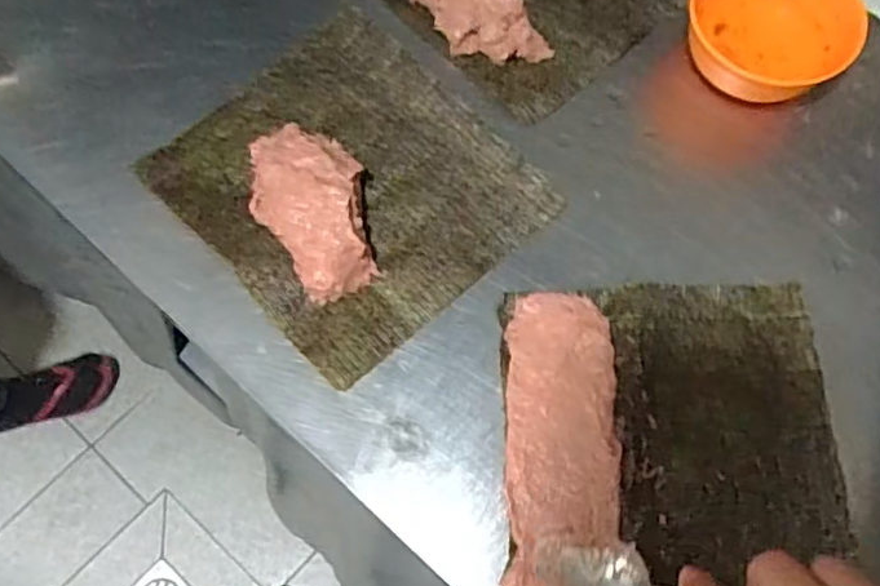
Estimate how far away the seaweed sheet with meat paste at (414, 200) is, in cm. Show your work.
Edge pixels: (245, 86), (448, 307)
Actual size ~ 18.4 cm
Size in pixels = sqrt((448 - 245)**2 + (307 - 86)**2) = 300 px
Focal length ~ 750 px
Distance = focal length * actual size / size in pixels = 750 * 18.4 / 300 = 46.0 cm
